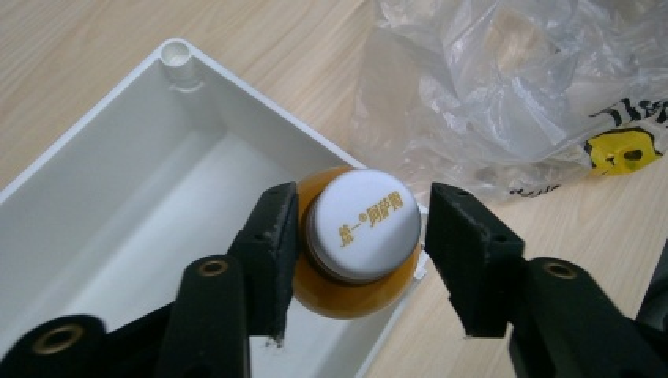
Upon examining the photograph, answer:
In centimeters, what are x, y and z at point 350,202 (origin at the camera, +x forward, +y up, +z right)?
(8.9, -0.3, 0.4)

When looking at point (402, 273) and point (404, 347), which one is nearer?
point (402, 273)

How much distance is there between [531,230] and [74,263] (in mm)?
339

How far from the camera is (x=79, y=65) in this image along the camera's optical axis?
27.3 centimetres

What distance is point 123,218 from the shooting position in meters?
0.242

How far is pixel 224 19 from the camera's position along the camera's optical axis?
0.297m

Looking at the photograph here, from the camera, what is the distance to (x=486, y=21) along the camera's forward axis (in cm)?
24.4

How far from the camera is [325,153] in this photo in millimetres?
198

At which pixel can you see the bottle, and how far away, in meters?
(358, 240), 0.087 meters

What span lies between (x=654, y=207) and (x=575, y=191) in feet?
0.234

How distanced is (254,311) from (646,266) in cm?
34.2

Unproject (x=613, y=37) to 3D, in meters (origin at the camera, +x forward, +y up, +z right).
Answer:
(0.295, 0.132, 0.243)

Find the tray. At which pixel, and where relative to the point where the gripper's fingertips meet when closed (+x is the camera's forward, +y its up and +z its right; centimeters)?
(118,213), offset (12.8, -1.0, -16.2)

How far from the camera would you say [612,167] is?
27.0 cm

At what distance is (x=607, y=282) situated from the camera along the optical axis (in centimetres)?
27.1

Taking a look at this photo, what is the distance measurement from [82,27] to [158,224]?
0.602 feet

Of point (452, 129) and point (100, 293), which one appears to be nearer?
point (452, 129)

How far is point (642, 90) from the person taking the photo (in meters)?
0.254

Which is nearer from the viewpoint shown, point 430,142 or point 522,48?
point 430,142
